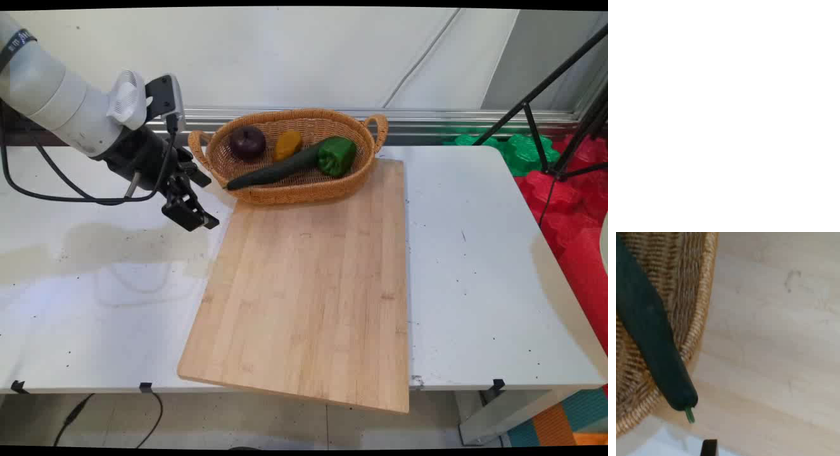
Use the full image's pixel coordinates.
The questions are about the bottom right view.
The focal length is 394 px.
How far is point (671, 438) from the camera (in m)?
0.352
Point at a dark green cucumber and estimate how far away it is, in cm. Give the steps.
Location: (639, 310)
Endpoints: (624, 326), (662, 304)
Apparent size = √((662 − 624)² + (326 − 304)²) = 44 px
Real size ≈ 3.1 cm
Distance from the camera = focal length × real size ÷ apparent size = 394 × 3.1 ÷ 44 = 27.8 cm
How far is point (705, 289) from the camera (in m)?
0.286
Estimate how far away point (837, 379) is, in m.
0.343
